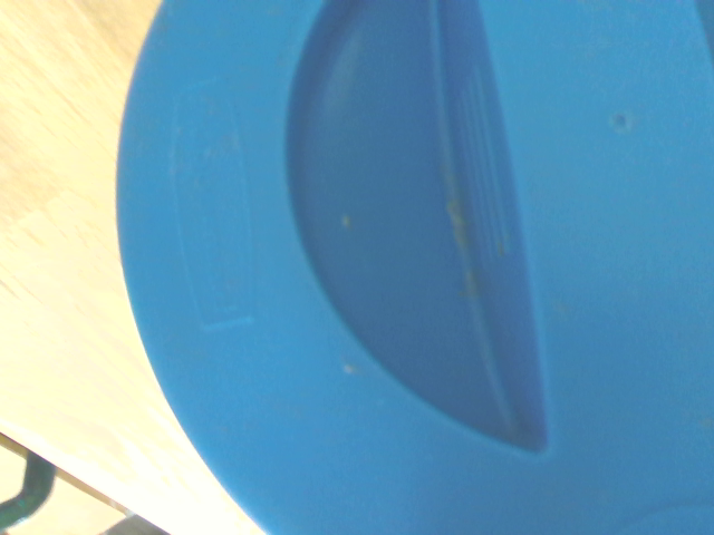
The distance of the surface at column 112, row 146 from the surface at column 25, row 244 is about 2.9 inches.
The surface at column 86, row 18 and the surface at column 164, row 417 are 10.5 inches apart.
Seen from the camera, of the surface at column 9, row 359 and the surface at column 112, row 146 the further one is the surface at column 9, row 359.
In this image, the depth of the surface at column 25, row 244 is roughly 14.0 inches.
